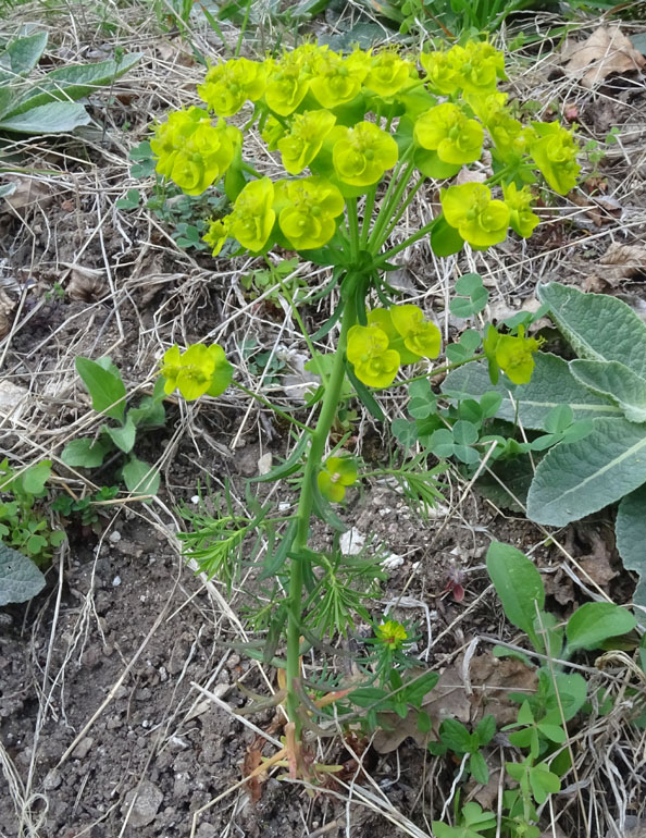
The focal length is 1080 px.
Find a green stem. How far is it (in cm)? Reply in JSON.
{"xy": [309, 505], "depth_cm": 33.6}
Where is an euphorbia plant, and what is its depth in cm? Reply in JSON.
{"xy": [352, 226], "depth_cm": 29.4}
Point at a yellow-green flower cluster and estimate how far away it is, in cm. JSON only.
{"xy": [360, 143], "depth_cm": 27.5}
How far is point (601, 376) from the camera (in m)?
0.477
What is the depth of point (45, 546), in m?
0.446
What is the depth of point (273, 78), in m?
0.289
